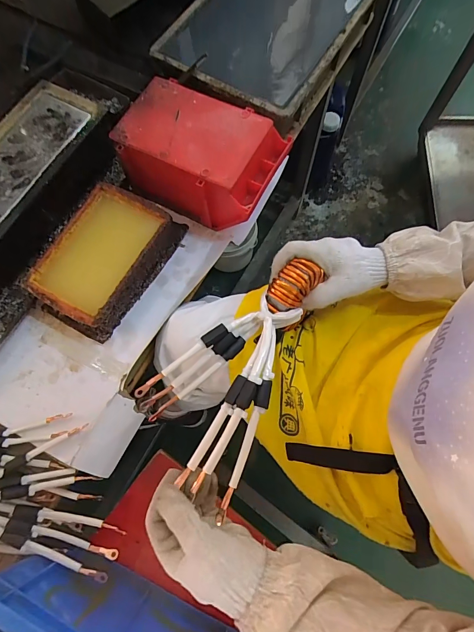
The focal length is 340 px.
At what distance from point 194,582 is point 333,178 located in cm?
154.2

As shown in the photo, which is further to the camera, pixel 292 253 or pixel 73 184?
pixel 73 184

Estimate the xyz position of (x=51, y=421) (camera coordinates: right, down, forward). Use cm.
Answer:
(-26.0, 14.8, 47.8)

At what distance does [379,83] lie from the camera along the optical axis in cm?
163.5

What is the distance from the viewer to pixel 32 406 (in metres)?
0.49

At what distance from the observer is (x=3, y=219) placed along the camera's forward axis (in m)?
0.49

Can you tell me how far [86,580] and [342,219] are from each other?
143.4 cm

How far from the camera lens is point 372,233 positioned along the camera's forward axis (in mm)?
1463

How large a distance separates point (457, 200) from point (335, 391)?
4.590ft

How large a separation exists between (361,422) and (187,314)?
0.865 feet

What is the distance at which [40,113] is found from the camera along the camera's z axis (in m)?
0.55

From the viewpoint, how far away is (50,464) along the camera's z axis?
18.85 inches

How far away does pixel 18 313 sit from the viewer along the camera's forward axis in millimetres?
535

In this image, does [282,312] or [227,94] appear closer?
[282,312]

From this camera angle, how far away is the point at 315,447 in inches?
16.62

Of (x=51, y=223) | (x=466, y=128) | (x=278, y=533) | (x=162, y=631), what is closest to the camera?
(x=162, y=631)

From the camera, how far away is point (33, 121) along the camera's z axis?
546mm

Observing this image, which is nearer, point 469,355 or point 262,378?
point 469,355

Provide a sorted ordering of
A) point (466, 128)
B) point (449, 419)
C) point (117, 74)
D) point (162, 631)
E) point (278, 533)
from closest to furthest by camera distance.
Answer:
point (449, 419) < point (162, 631) < point (117, 74) < point (278, 533) < point (466, 128)

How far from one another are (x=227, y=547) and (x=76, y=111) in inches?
24.97

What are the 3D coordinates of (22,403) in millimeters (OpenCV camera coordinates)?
(-312, 127, 498)

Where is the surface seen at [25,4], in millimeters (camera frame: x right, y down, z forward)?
(-458, -674, 741)

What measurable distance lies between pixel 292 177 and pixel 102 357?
1081 mm
